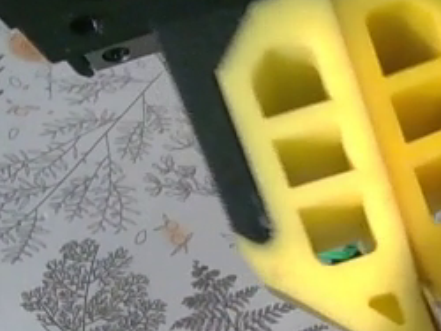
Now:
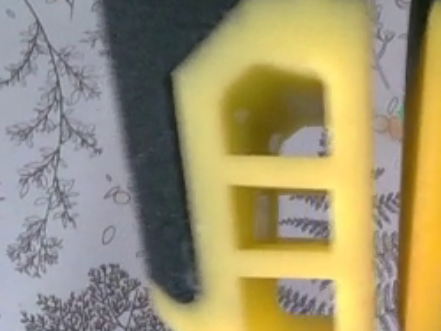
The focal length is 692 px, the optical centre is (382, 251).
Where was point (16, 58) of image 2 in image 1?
out of view
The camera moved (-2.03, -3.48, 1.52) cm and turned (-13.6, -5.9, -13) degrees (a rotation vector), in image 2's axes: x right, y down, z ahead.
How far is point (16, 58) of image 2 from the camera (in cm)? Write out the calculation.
Match in image 1: out of view, so can't triangulate
Depth by eye ≈ 27.7 cm
